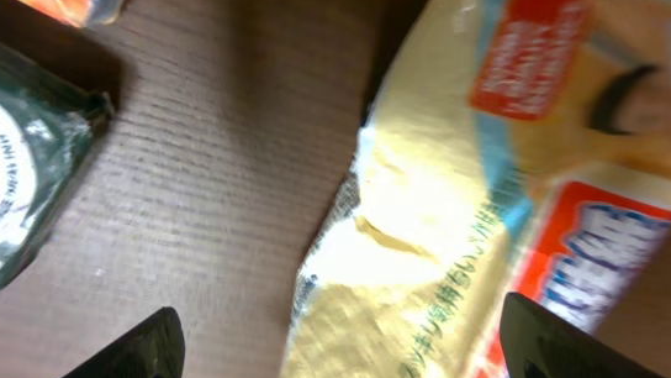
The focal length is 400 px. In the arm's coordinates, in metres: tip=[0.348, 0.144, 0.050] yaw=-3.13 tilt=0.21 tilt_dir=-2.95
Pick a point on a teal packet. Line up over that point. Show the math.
Teal packet: pixel (21, 120)
Spot straight below the gripper: (299, 220)
Error right in the picture ≈ -0.069 m
Error up in the picture ≈ 0.047 m
Picture right, in the arm's axes = (cos(yaw), sin(yaw)) = (cos(-3.13), sin(-3.13)) = (-1.000, -0.012)
Picture up, in the arm's axes = (-sin(yaw), cos(yaw)) = (0.012, -1.000)
Move = error right * picture right + error up * picture up = -0.069 * (-1.000, -0.012) + 0.047 * (0.012, -1.000) = (0.070, -0.046) m
Target = tip + move = (0.348, 0.144) + (0.070, -0.046) = (0.418, 0.098) m
Length of the move = sqrt(0.070^2 + (-0.046)^2) = 0.084 m
Already lined up (within 0.02 m)? 0.084 >= 0.02, so no
